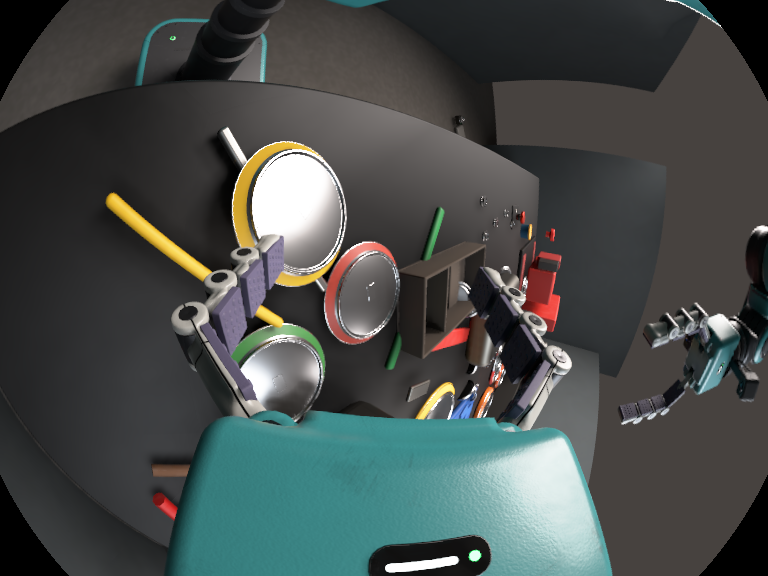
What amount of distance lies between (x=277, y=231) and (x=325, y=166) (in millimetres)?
99

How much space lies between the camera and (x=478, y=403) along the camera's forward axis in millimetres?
1347

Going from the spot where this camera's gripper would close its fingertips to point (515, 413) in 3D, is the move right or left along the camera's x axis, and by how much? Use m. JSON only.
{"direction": "right", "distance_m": 0.043}

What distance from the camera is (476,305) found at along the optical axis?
0.148 meters

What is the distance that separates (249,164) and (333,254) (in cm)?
13.5

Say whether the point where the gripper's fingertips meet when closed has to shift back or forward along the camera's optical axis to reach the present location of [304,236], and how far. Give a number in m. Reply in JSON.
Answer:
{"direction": "forward", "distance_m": 0.098}

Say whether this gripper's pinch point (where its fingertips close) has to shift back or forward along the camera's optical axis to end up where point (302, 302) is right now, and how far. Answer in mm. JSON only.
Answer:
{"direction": "forward", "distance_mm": 157}

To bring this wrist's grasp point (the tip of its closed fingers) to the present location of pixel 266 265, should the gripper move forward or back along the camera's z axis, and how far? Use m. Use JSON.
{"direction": "back", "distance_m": 0.030}

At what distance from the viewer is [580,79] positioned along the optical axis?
1.588 meters

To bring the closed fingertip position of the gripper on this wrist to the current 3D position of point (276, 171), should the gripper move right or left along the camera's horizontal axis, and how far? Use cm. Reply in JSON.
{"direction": "left", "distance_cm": 9.8}

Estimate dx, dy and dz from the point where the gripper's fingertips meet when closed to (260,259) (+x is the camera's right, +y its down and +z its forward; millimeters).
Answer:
(-57, -1, -39)

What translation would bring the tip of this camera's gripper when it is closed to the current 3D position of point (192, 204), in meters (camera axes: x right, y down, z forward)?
(-0.173, -0.063, 0.031)

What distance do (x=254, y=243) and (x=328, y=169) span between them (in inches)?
4.89

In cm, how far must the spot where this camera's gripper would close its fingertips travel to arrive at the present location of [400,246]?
29.5

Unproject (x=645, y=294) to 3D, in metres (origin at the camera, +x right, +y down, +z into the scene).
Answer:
(2.922, 0.073, 1.811)

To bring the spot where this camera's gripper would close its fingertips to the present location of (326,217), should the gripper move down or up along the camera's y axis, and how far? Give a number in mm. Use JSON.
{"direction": "up", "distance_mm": 65}

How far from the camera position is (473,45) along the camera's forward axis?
1533mm

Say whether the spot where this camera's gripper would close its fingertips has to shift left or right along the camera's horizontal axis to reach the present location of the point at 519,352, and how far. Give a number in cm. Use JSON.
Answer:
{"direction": "right", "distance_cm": 6.1}

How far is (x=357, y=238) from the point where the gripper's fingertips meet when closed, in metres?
0.217

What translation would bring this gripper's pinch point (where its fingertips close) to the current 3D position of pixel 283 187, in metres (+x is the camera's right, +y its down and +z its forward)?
(-0.093, -0.082, 0.068)
